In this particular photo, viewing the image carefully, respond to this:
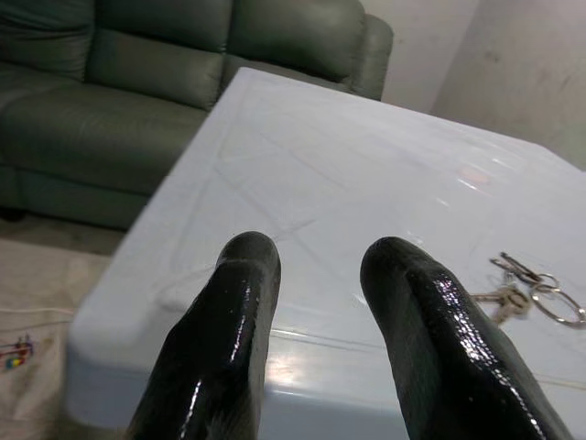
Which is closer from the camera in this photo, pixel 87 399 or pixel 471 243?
pixel 87 399

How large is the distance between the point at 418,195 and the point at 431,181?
7.0 centimetres

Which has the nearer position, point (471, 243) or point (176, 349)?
point (176, 349)

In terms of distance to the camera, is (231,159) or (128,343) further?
(231,159)

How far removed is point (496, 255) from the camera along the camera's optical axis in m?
0.34

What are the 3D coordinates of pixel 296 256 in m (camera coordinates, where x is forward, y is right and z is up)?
(0.255, -0.001, -0.024)

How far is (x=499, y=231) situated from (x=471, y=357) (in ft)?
1.25

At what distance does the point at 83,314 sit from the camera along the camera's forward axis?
164mm

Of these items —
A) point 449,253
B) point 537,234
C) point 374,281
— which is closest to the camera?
point 374,281

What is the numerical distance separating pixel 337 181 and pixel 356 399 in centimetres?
25.6

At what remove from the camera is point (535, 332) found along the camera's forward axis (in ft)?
0.83

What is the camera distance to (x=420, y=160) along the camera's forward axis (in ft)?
1.80

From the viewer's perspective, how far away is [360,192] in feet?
1.27

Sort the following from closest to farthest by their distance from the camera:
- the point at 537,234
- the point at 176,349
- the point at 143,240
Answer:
the point at 176,349, the point at 143,240, the point at 537,234

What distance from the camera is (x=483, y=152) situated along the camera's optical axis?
0.72 m

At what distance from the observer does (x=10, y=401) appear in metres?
0.81

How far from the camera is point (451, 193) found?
45.8cm

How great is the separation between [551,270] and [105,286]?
36.2 cm

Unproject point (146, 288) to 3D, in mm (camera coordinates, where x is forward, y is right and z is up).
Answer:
(191, -77, -35)

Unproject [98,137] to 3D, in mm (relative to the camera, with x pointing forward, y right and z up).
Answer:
(1033, -554, 232)

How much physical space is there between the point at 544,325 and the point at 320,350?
0.591ft

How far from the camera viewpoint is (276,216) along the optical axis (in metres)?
0.29

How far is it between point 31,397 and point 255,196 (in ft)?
2.79
